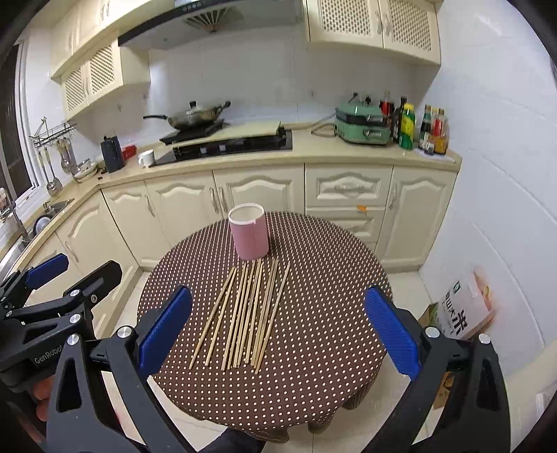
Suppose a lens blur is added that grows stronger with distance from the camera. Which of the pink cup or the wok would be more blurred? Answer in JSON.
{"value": "the wok"}
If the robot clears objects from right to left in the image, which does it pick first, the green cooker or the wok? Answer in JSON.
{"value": "the green cooker"}
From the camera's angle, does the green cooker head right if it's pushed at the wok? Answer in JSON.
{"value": "no"}
